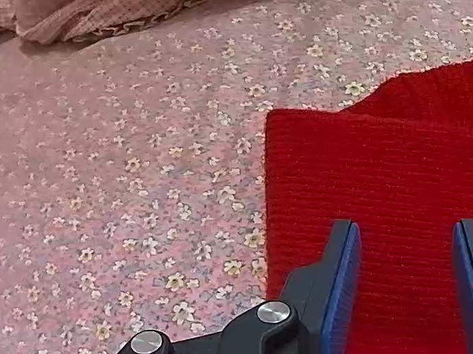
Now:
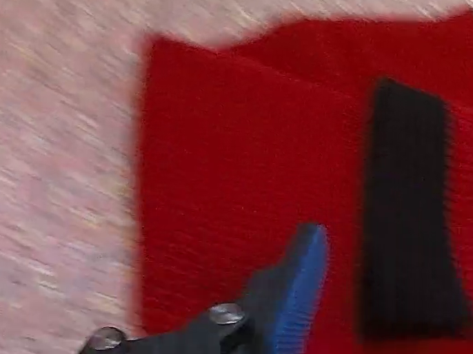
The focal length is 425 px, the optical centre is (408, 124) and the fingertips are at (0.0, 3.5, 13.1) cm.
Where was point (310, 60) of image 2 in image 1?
[414, 108]
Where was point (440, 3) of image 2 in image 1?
out of view
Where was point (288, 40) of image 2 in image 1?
[393, 96]
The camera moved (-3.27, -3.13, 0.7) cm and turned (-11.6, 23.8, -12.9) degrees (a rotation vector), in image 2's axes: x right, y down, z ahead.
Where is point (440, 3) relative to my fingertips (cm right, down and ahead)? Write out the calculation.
In image 1: out of view, so can't triangulate
Depth by eye ≈ 27.7 cm
Right of the camera ≈ 2.2 cm
Down from the camera ≈ -8.1 cm
Offset = (right, down, depth) - fingertips = (2.2, -8.1, 27.7) - (0.0, 3.5, 13.1) = (2.2, -11.6, 14.6) cm
Between the fingers? no
